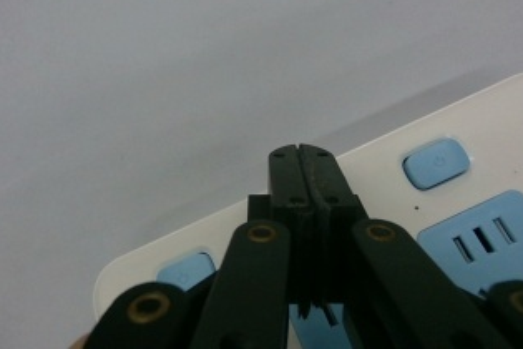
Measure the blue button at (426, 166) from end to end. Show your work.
True span ≈ 1.9 cm
Opposite edges: (406, 177), (461, 149)
Span in the image = √((461 − 406)² + (177 − 149)²) = 62 px
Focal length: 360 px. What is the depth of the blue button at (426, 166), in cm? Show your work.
Depth = focal length × true span / span in the image = 360 × 1.9 / 62 = 11.0 cm
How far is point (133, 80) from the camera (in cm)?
17.5
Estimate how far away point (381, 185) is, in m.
0.111
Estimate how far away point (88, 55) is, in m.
0.184
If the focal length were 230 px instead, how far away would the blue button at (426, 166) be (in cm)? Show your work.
Depth = focal length × true span / span in the image = 230 × 1.9 / 62 = 7.0 cm
